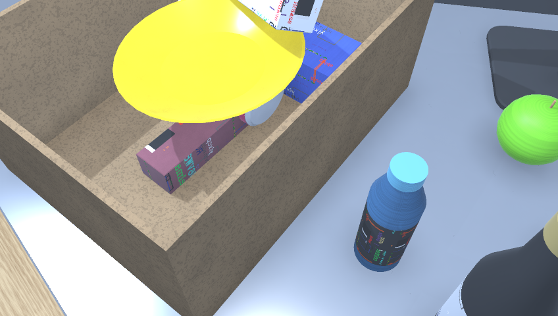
(1) Give an estimate of the distance between the plate @ (204, 61) and the bottle @ (391, 212). I need it in inches. Leave out the unit.
Solution: 9.7
(2) The surface at (233, 138) — depth? I need it in inches. Leave out the unit.
Solution: 22.7
(3) From the camera, how far is the bottle @ (391, 212)? I need it in inches. Leave out the unit.
Solution: 15.6
